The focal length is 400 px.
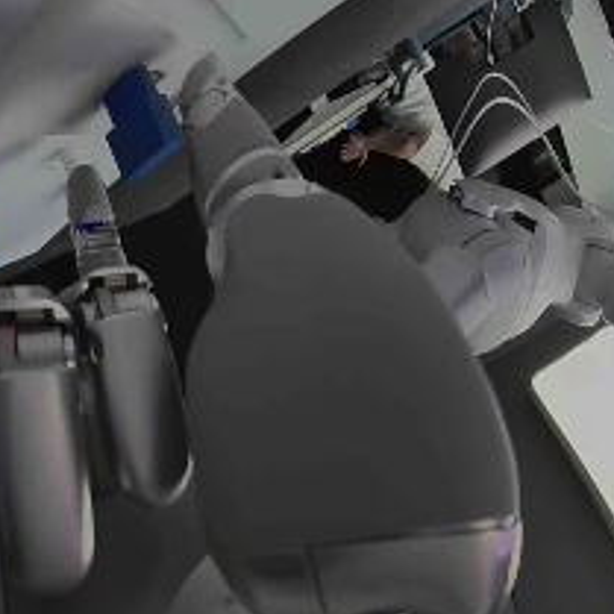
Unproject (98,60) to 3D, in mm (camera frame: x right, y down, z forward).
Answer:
(-57, -57, 92)

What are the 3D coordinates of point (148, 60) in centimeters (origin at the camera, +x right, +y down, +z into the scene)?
(-5.1, -6.6, 11.3)

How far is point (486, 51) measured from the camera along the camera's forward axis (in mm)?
1217

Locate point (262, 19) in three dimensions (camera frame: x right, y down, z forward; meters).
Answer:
(-0.015, -0.099, 0.152)

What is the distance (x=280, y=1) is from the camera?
14.6 cm

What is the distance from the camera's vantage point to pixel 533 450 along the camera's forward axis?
1961mm

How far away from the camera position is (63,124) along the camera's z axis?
0.109 meters

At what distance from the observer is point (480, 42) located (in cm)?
122.1

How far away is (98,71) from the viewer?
9.7 cm

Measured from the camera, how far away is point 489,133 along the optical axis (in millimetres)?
1300

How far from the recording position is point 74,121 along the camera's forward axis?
0.113 m

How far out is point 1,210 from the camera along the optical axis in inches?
5.93
